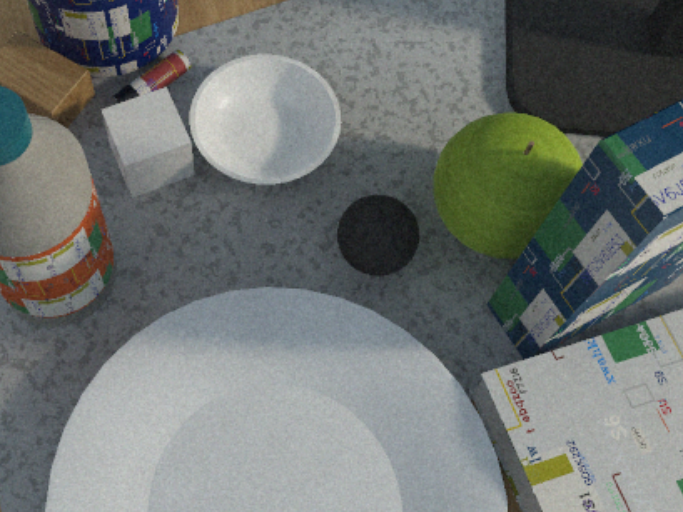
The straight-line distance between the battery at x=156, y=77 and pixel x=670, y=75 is 301 millimetres.
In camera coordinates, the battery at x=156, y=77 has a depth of 535 millimetres.
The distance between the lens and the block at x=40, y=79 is 512 millimetres.
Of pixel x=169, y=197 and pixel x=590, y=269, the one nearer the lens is pixel x=590, y=269.
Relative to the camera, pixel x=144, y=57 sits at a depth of 539 millimetres.
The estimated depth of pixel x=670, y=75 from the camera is 572 millimetres.
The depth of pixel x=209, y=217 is 520 millimetres.
